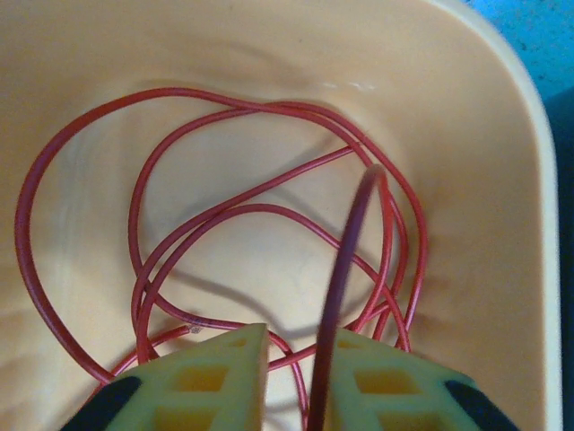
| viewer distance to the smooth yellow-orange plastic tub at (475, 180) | 4.6 inches. |
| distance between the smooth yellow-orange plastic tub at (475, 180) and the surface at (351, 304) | 2.7 inches. |
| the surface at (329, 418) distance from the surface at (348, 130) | 4.3 inches. |
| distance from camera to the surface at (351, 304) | 5.7 inches. |
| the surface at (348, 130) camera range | 5.7 inches. |
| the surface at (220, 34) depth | 4.2 inches. |
